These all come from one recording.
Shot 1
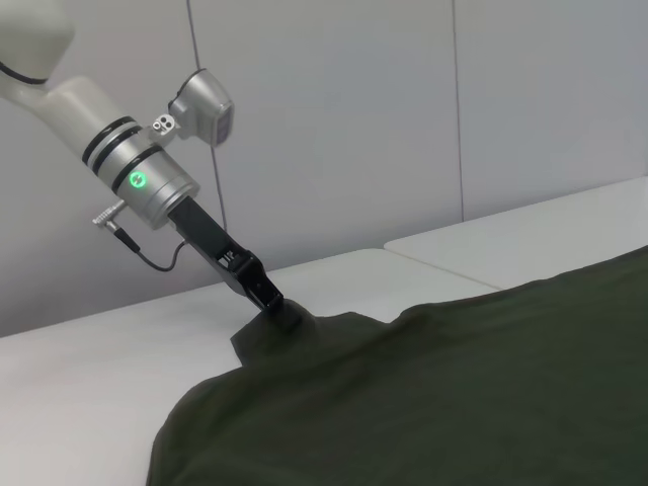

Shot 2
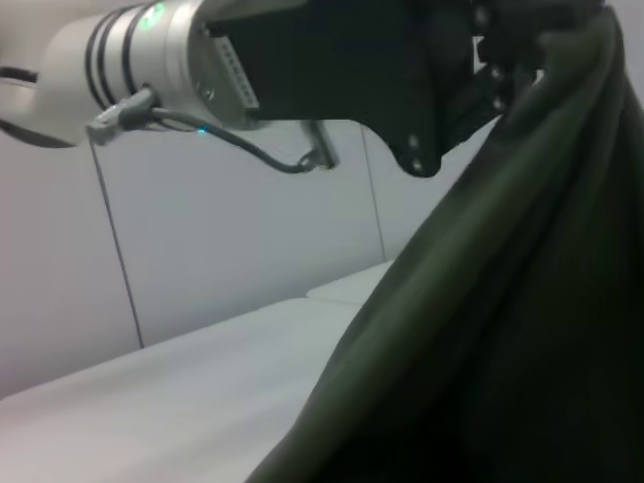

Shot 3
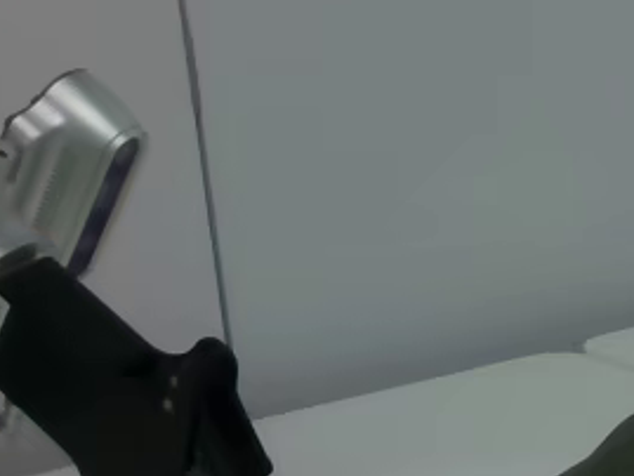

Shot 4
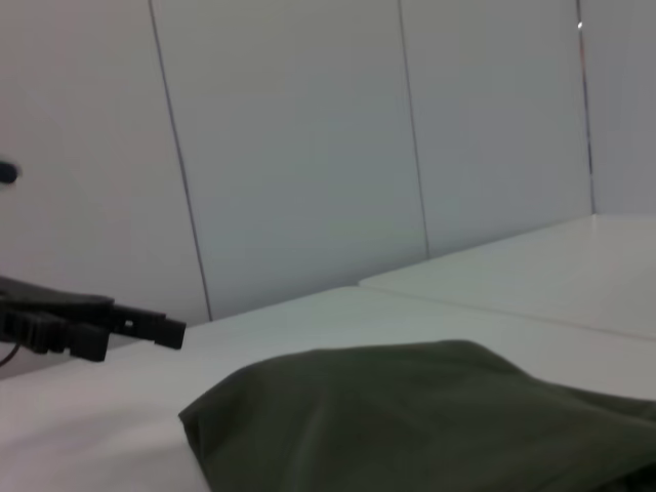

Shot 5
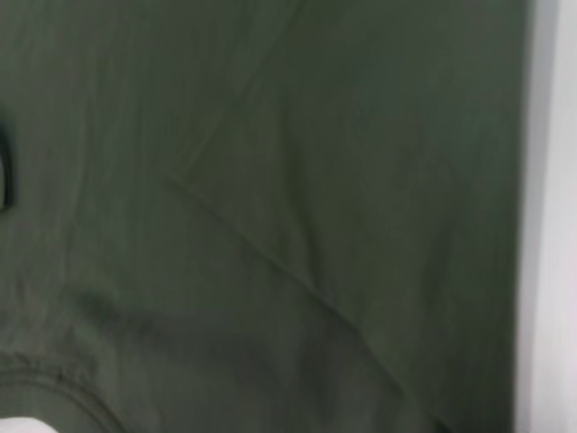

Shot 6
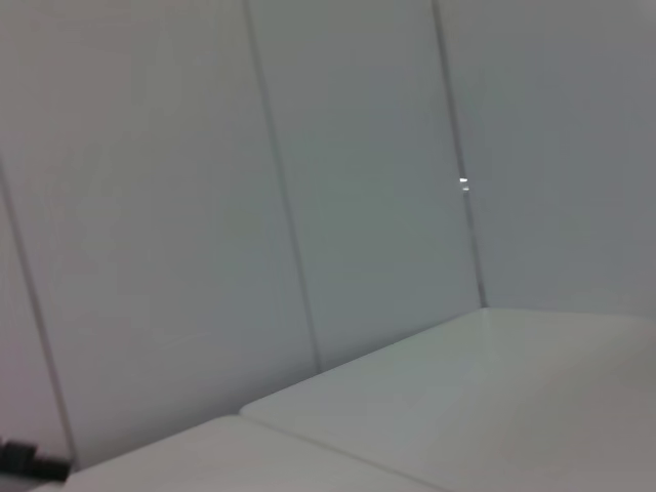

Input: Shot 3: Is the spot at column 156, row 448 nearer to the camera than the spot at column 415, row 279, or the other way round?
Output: the spot at column 156, row 448
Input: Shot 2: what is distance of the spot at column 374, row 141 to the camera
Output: 1054 millimetres
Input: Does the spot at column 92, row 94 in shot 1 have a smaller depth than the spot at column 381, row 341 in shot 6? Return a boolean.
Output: true
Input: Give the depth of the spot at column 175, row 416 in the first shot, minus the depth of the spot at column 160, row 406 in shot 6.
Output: -431 millimetres
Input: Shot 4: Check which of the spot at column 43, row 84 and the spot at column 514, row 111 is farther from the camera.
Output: the spot at column 514, row 111
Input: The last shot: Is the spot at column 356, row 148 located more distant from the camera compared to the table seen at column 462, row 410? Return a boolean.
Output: true
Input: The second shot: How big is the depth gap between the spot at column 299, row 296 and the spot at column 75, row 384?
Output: 269 millimetres
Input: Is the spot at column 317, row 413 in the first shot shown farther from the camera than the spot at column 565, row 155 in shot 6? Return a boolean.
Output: false
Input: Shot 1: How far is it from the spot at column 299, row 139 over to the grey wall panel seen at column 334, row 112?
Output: 66 millimetres
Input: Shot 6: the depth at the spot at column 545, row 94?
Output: 1038 millimetres
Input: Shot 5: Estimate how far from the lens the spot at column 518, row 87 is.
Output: 209 millimetres
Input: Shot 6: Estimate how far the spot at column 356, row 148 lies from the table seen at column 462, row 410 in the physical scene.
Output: 497 millimetres
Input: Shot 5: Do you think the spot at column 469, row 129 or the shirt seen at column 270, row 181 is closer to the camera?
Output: the spot at column 469, row 129
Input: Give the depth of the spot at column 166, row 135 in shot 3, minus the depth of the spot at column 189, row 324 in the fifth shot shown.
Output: 608 millimetres
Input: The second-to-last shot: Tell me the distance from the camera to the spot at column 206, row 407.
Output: 256 millimetres
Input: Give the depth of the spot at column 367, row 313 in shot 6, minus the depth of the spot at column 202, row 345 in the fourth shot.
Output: 368 millimetres
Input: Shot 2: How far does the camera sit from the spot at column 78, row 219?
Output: 855 millimetres
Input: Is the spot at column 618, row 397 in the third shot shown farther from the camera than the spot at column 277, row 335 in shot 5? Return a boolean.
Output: true
